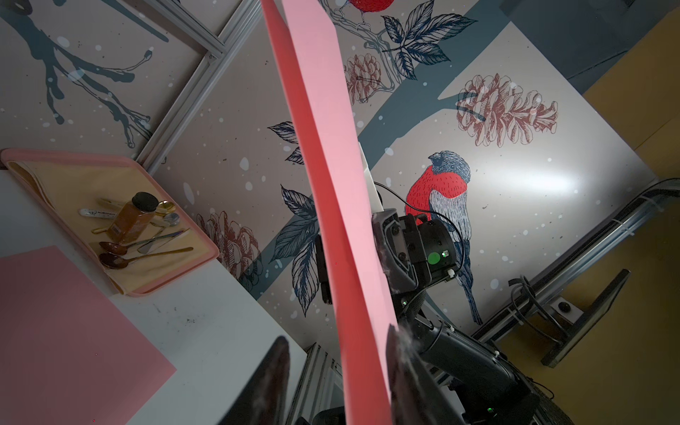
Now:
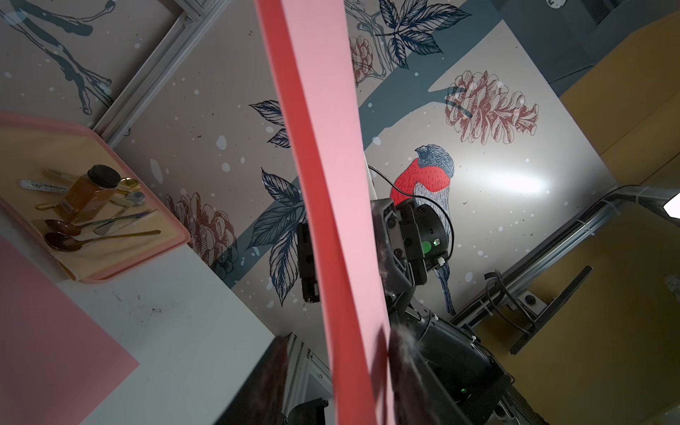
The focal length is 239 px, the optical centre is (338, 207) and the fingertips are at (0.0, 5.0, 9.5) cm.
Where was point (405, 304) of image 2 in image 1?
[415, 310]
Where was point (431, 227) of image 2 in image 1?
[440, 239]
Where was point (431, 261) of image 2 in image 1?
[442, 272]
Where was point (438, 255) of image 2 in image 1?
[448, 267]
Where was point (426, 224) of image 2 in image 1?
[435, 236]
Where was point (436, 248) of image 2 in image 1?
[445, 259]
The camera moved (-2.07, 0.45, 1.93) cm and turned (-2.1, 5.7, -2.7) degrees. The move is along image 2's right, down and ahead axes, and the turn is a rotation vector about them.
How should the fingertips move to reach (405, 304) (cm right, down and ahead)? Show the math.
In image 1: (415, 310)
Lens distortion: small
Without the rotation = (415, 310) rotated by (2.1, -5.7, 2.7) degrees = (384, 300)
Disparity in x = 384 - 405 = -21 px
Pixels from centre = 384 - 338 = 46 px
Depth = (focal length * move right - pixels from centre * move ahead) / disparity = (239 * (-2.07) - 46 * 1.93) / (-21) = (-494.73 - 88.78) / (-21) = -583.51 / (-21) = 27.8 cm
Right of the camera ~ 7.8 cm
Down from the camera ~ 10.5 cm
Offset = (right, down, depth) - fingertips = (7.8, 10.5, 27.8) - (0.0, 5.0, 9.5) = (7.8, 5.5, 18.3) cm
Would the fingertips close on that exact spot? no
